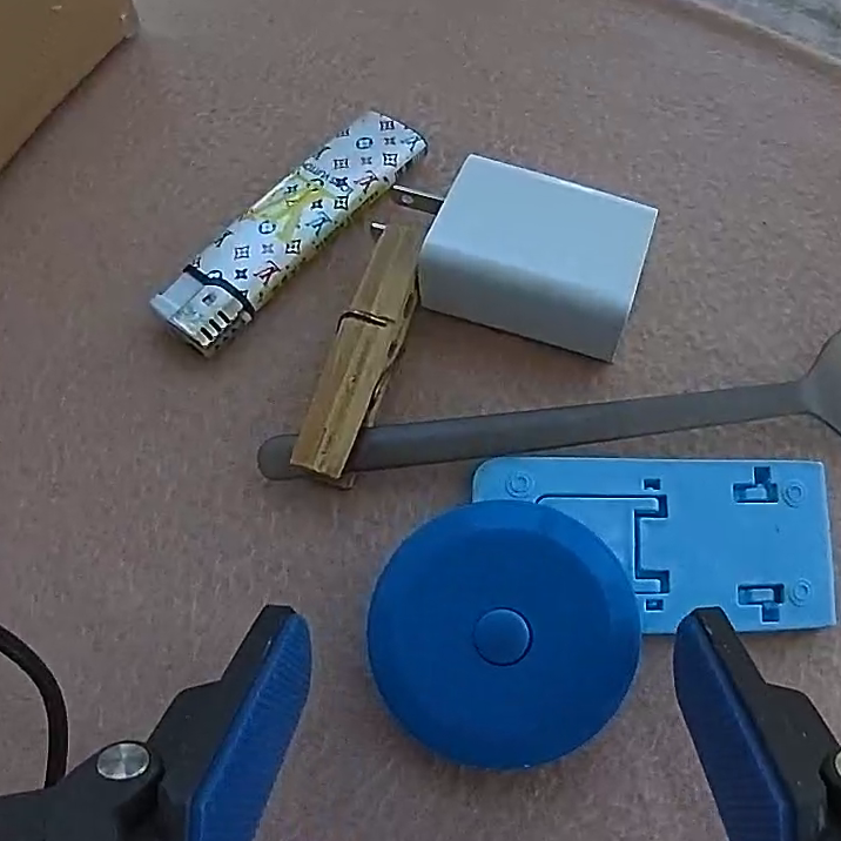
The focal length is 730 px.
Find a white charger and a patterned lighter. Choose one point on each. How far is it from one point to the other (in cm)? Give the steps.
White charger: pixel (529, 254), depth ≈ 15.0 cm
Patterned lighter: pixel (215, 297), depth ≈ 15.9 cm
Offset across the image ≈ 7.2 cm
Depth offset = 15.9 − 15.0 = 0.9 cm
Total distance = √(offset across the image² + depth offset²) = √(7.2² + 0.9²) = 7.3 cm
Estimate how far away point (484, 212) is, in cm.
15.4
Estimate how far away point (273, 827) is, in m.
0.123
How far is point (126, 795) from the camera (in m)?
0.067
